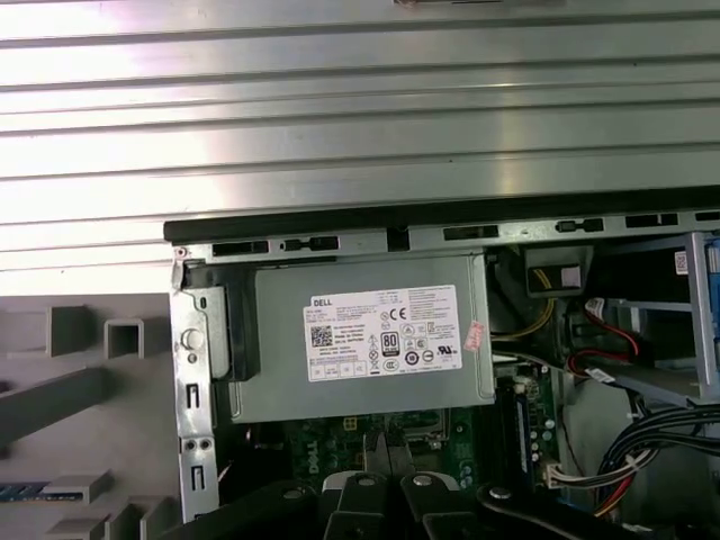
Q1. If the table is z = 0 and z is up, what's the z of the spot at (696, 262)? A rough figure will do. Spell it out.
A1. one hundred sixty millimetres

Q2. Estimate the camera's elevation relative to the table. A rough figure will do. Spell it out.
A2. three hundred seventy-nine millimetres

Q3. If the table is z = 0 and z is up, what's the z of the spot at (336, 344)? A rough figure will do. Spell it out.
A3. one hundred fifty-four millimetres

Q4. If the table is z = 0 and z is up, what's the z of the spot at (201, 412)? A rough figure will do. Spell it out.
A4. one hundred sixty-eight millimetres

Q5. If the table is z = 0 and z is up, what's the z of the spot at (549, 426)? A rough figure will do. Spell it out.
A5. twenty millimetres

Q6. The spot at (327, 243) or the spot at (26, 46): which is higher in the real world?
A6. the spot at (327, 243)

